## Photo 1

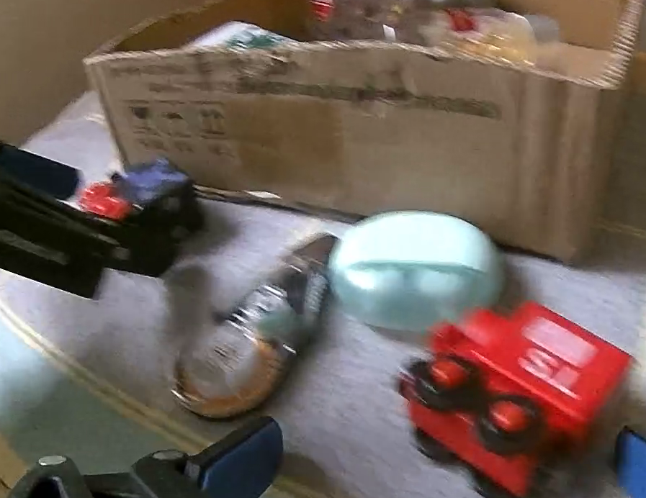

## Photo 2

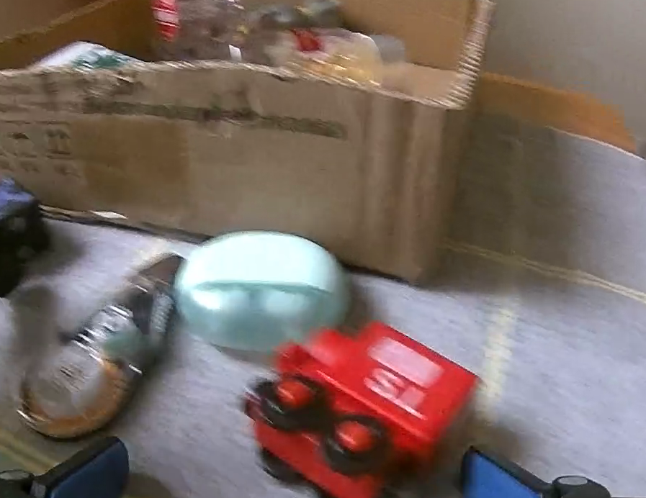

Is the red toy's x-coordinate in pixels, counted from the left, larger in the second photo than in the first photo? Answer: No
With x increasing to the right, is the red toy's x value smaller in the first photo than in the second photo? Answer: No
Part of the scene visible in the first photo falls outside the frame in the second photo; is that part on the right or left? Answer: Left
